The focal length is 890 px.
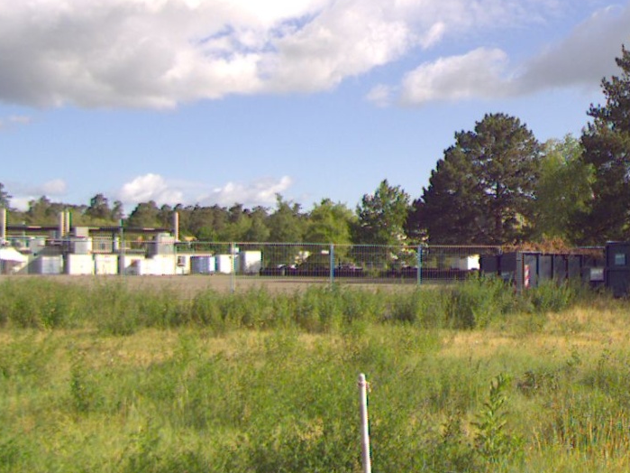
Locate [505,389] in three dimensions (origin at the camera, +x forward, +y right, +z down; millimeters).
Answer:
(8923, 1955, 1509)

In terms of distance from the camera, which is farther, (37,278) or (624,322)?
(37,278)

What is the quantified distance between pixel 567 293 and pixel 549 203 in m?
59.8

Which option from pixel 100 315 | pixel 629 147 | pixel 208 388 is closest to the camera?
pixel 208 388

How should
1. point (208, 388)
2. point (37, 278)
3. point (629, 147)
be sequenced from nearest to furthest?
1. point (208, 388)
2. point (37, 278)
3. point (629, 147)

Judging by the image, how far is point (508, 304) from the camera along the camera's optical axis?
61.6 feet

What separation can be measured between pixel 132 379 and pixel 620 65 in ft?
205

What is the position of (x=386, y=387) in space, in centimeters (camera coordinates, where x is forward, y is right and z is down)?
(862, 71, 141)

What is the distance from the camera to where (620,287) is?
23768 mm

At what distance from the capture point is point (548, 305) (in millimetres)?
16756

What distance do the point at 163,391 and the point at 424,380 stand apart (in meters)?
2.51

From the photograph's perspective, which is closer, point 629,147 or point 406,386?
point 406,386

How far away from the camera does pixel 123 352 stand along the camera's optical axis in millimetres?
13268

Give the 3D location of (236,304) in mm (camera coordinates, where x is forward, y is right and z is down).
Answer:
(16391, -1324, 1171)

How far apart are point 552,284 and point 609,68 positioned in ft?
156

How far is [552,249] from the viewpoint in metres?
29.8

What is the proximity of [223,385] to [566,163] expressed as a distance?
69689 mm

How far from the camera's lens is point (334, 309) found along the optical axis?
16.5 metres

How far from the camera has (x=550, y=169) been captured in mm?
76847

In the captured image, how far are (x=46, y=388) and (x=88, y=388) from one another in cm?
62

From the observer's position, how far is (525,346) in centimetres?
1211

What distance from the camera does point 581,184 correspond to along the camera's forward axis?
7313cm

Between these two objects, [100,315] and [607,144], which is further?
[607,144]
